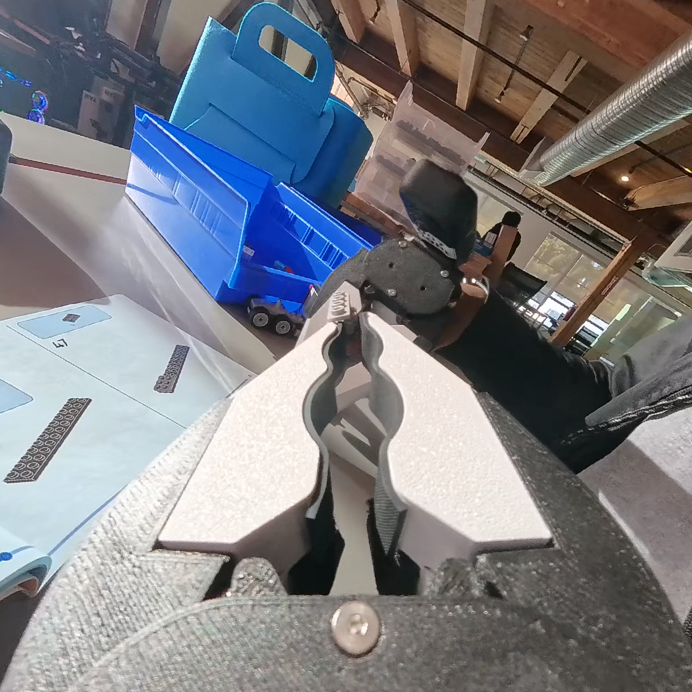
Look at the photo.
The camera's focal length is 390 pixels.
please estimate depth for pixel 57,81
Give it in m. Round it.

It's roughly 3.04 meters from the lens.

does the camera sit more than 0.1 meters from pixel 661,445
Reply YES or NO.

YES

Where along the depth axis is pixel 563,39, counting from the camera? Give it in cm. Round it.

I'd say 331 centimeters.

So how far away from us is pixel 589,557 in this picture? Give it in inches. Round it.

About 2 inches.

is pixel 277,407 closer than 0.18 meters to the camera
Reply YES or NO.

YES

